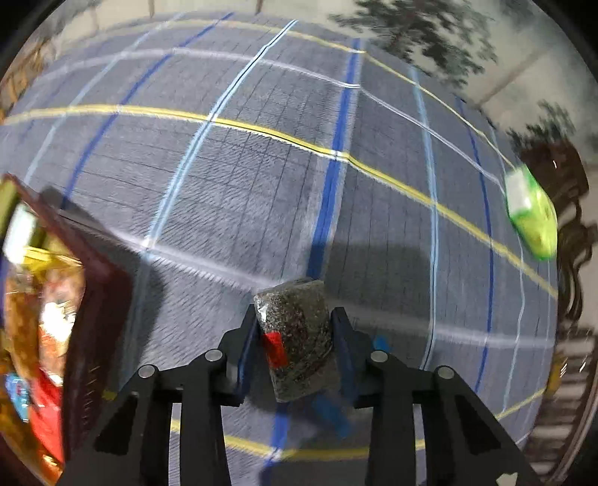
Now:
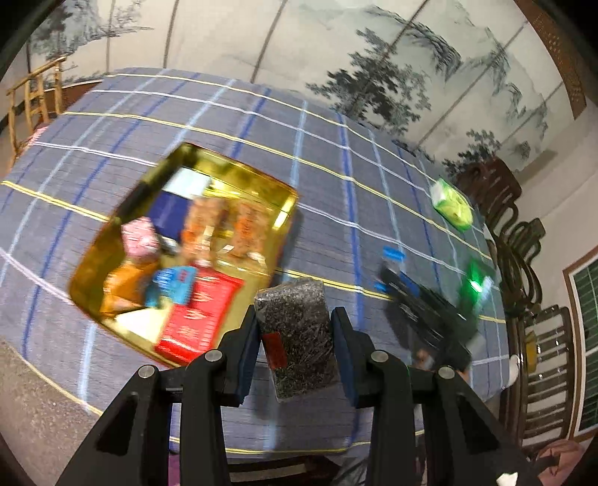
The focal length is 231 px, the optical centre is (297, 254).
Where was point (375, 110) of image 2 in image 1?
[424, 52]
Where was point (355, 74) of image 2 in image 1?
[395, 3]
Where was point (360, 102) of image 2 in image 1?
[403, 39]
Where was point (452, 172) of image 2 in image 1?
[516, 145]
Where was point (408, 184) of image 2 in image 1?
[476, 170]
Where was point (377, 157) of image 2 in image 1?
[421, 108]
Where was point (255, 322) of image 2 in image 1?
on the gripper
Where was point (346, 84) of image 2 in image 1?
[383, 15]
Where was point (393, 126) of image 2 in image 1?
[449, 75]
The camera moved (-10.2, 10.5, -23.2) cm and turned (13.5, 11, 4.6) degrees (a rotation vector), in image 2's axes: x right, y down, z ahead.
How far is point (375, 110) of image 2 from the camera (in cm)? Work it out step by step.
In image 1: (424, 52)
Lens distortion: too large to triangulate
Depth by eye ~ 95.2 cm
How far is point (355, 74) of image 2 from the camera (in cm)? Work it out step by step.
In image 1: (395, 3)
Lens distortion: too large to triangulate
Depth by eye ~ 78.9 cm
